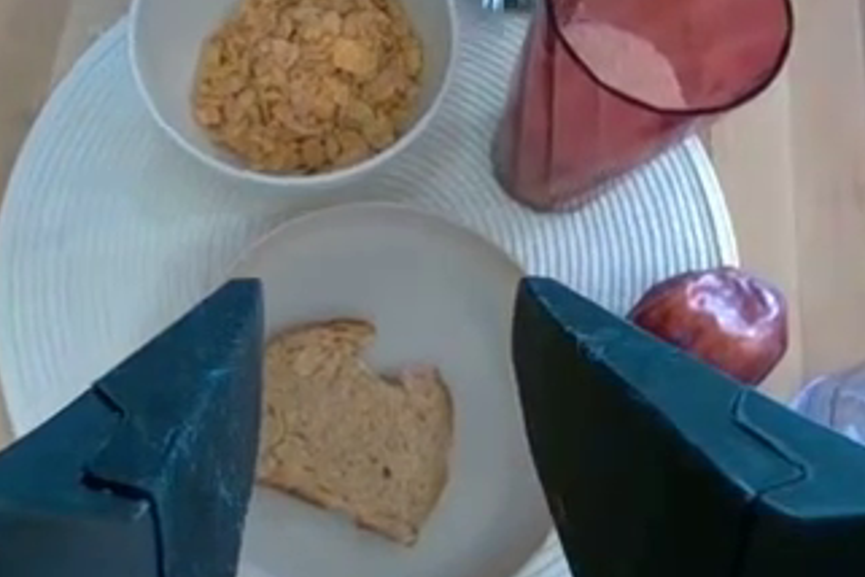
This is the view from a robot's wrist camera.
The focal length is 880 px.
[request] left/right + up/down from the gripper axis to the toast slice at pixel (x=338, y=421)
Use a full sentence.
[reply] Aiming the tool tip at the toast slice at pixel (x=338, y=421) without moving forward requires 0.3 inches to the left and 7.4 inches down.
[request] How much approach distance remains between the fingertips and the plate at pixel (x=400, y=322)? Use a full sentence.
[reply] Counting only the direction the gripper points, the plate at pixel (x=400, y=322) is ahead of the jaw tips by 10.9 inches.
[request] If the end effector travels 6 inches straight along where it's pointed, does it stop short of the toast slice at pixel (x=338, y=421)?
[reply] yes
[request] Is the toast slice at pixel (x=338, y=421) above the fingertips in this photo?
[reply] No.
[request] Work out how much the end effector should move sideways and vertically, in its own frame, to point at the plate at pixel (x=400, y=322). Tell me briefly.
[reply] Move 0.9 inches to the right and 6.2 inches down.
